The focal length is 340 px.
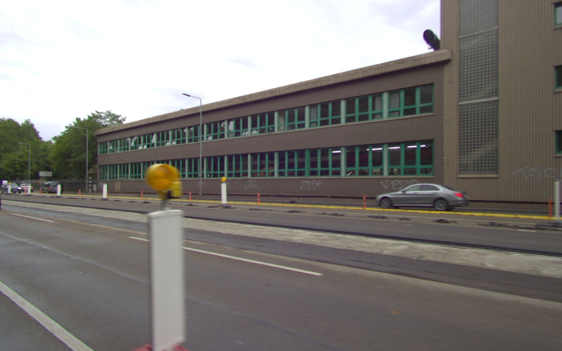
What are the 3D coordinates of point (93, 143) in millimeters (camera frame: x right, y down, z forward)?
(-33208, -5527, 58583)

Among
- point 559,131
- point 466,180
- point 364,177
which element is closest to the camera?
point 559,131

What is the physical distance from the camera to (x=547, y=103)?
832 inches

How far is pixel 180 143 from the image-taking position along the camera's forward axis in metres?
43.4

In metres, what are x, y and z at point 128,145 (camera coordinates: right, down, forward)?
(-23.45, -4.55, 51.34)

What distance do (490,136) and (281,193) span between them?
17.1m

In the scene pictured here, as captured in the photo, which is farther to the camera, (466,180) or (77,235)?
(466,180)

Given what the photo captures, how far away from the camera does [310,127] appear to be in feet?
103

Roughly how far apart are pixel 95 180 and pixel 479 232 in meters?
63.1

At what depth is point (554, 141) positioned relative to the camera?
20951mm

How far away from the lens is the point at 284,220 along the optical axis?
1224 cm

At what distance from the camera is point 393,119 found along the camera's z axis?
2674cm

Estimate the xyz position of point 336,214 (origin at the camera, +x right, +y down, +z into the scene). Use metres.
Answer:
(2.13, 1.47, 13.42)

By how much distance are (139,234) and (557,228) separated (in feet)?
37.0

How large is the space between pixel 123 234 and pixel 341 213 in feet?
29.5

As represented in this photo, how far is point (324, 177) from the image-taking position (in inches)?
1193

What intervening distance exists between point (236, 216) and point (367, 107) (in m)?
18.1

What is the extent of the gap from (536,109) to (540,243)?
17.7 metres

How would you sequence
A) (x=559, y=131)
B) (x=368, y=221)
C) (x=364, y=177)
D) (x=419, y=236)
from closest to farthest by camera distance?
(x=419, y=236)
(x=368, y=221)
(x=559, y=131)
(x=364, y=177)

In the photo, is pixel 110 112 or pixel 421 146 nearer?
pixel 421 146

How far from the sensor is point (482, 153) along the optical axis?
23.3 meters

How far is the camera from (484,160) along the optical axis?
76.0ft

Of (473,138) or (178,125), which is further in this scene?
(178,125)
